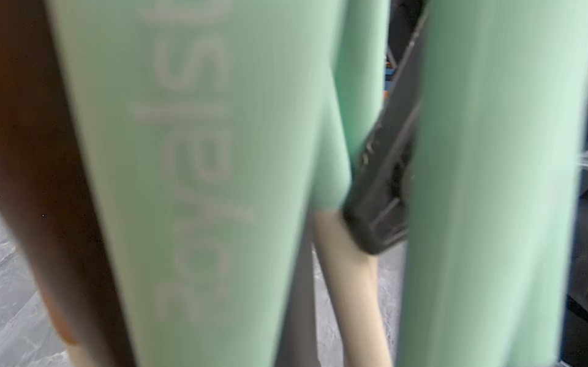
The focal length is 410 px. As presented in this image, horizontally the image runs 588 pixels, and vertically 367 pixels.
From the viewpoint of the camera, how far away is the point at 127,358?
7.4cm

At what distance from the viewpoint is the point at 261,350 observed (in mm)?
66

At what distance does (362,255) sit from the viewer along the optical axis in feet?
0.332

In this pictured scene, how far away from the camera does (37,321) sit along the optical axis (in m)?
0.414
